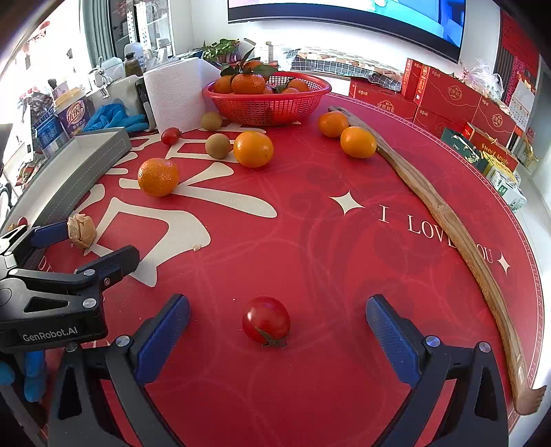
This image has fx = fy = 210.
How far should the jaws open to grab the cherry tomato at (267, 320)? 2.3 centimeters
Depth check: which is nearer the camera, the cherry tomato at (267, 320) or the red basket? the cherry tomato
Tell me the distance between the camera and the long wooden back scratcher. 15.6 centimeters
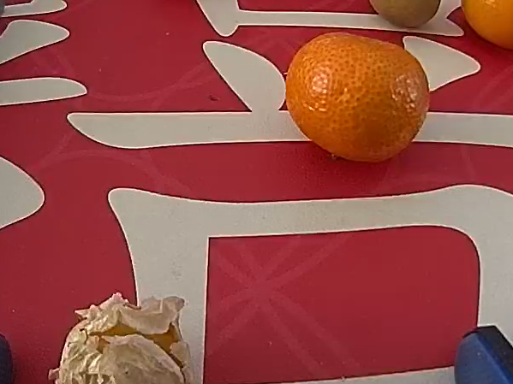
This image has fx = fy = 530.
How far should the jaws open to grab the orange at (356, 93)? 3.7 centimeters
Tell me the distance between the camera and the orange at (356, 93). 12.2 centimeters
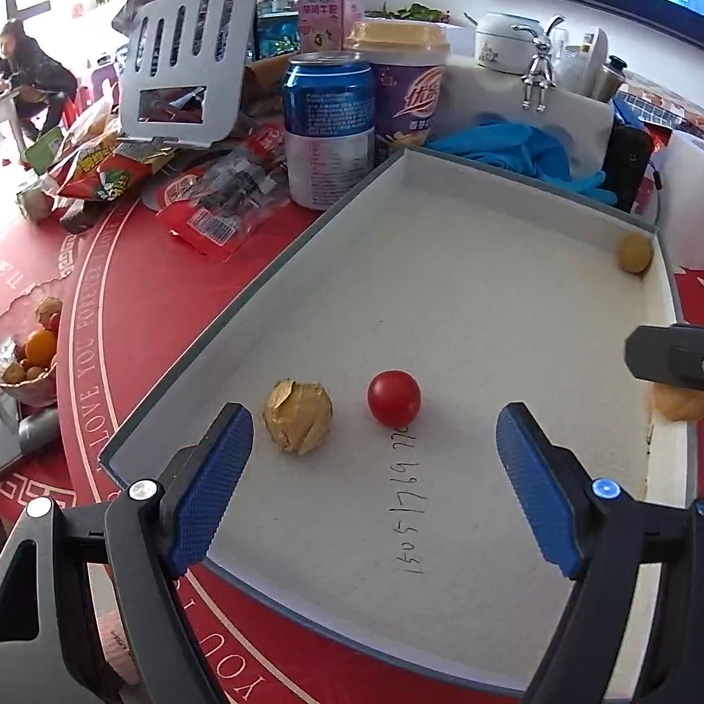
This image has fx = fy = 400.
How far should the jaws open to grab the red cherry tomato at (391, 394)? 2.2 centimeters
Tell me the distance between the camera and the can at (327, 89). 21.9 centimeters
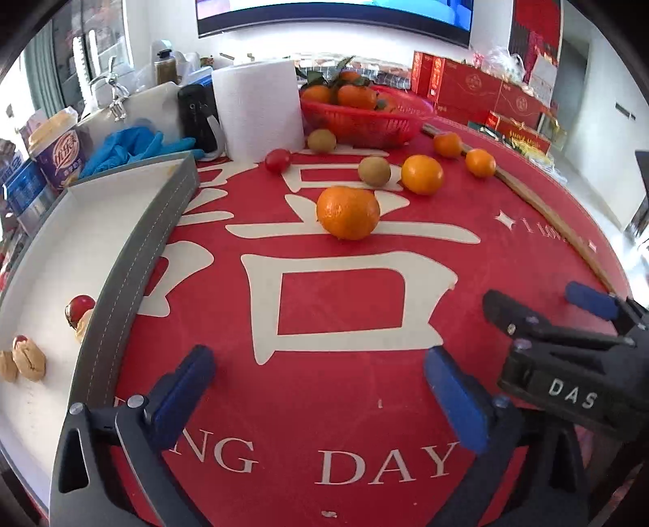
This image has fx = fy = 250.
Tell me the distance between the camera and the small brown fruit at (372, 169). 18.0 centimeters
